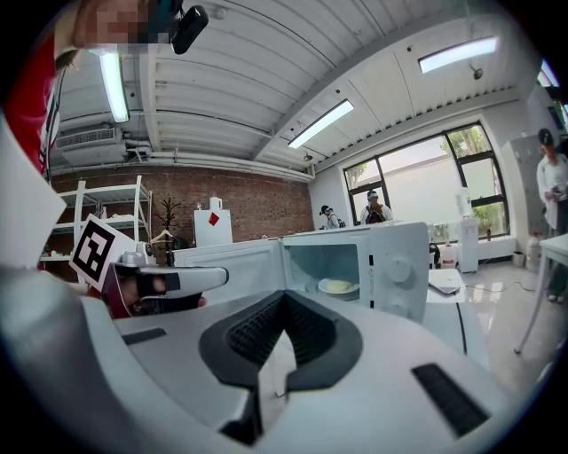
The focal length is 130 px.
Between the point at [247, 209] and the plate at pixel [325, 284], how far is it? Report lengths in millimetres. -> 2474
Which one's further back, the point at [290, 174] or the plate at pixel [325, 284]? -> point at [290, 174]
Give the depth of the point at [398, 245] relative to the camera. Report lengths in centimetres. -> 16
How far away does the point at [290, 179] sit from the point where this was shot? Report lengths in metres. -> 3.46
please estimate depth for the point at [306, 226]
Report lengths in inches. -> 139
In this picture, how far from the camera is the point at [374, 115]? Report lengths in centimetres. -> 167
